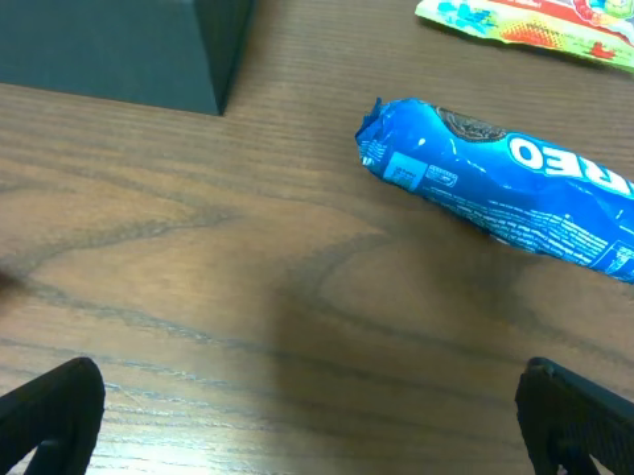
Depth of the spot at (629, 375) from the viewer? Estimated at 204 mm.
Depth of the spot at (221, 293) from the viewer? Estimated at 206 mm.
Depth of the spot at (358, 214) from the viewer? Estimated at 225 mm.
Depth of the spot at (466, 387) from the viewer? Estimated at 197 mm.
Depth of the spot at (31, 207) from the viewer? Estimated at 215 mm.
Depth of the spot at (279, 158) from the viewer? Estimated at 235 mm.
